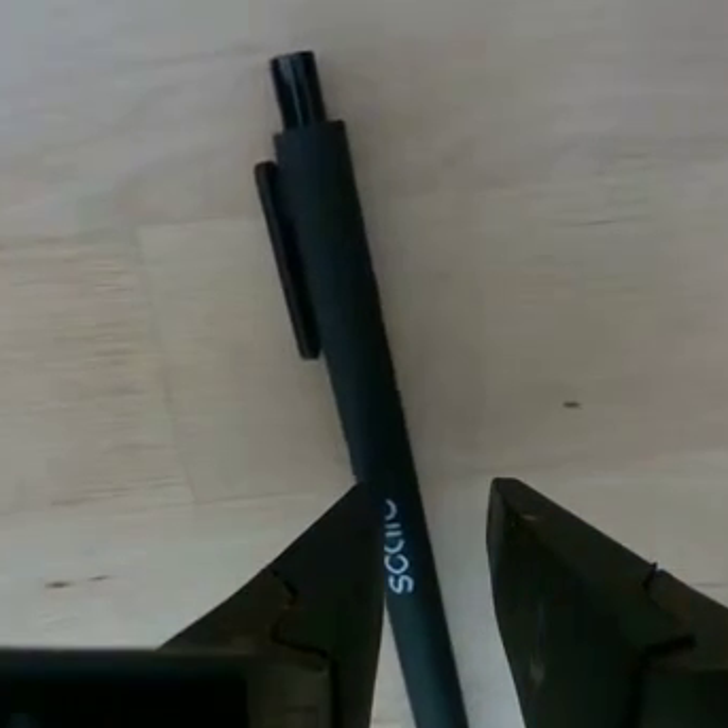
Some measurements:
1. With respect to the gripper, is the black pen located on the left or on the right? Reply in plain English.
To bring the tool in line with the black pen, nudge it left.
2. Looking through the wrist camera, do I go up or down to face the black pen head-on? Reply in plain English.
The gripper, to aim squarely at the black pen, must move in the image up.
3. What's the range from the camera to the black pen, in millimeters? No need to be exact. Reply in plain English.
The camera depth at the black pen is 95 mm.
